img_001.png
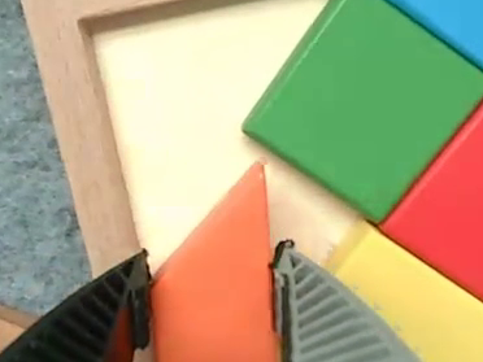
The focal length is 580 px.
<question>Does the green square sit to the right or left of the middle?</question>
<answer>Right</answer>
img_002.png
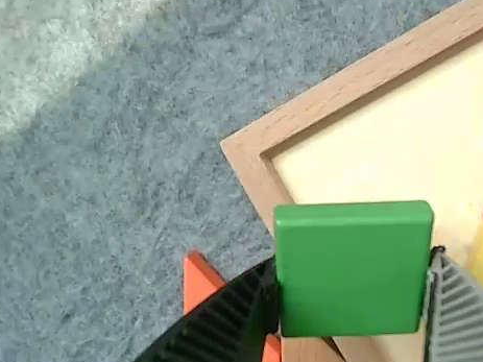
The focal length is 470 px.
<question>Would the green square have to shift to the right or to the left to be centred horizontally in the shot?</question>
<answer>Left</answer>
